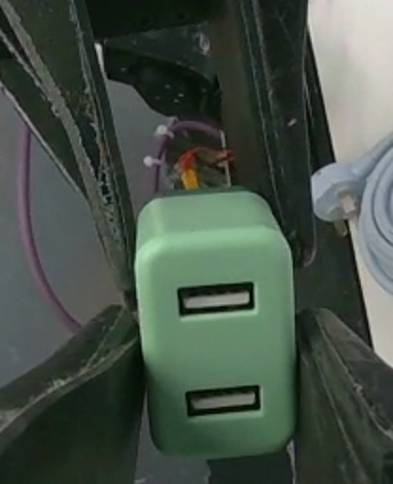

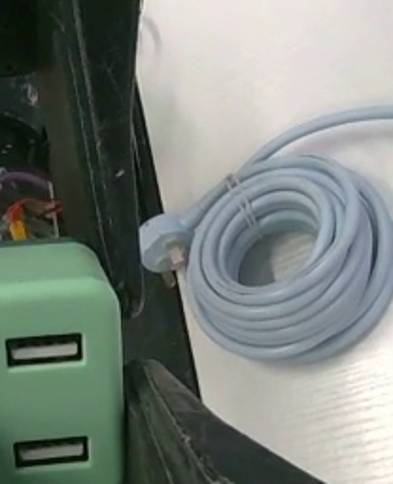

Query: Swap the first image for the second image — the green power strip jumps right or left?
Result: Left
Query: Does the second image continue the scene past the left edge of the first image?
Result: No
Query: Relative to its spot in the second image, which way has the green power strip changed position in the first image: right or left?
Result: Right
